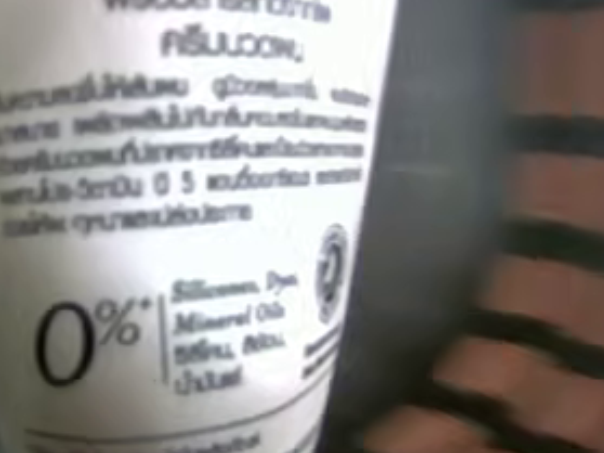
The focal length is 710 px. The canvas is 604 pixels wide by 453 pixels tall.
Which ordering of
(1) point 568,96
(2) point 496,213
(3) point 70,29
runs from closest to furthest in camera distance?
(3) point 70,29
(1) point 568,96
(2) point 496,213

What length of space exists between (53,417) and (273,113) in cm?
3.2

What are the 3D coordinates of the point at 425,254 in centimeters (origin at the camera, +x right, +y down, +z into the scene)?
(3.3, 0.8, 20.7)

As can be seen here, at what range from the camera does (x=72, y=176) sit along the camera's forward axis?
2.12 inches

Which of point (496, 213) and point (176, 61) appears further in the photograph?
point (496, 213)

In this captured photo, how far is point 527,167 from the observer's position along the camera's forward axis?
0.667ft

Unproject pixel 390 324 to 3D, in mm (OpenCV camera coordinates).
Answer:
(24, 28, 206)

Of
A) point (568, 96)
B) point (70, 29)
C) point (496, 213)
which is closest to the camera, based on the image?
point (70, 29)

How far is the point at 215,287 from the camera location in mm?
58

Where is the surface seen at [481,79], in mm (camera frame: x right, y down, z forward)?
(45, -38, 199)

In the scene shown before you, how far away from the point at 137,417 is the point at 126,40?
0.100 feet

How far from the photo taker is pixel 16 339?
0.057m

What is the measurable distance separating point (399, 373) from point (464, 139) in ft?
0.222

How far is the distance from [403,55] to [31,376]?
148mm

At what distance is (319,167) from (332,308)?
0.044 ft

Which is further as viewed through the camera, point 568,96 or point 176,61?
point 568,96

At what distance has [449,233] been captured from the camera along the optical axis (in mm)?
210

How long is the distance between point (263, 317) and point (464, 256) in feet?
0.526

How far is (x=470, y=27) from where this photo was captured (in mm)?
194

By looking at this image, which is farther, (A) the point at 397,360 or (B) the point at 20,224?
(A) the point at 397,360

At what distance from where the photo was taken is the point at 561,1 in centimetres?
18.5

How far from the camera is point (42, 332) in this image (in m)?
0.056

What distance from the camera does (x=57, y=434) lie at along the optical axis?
5.7 centimetres
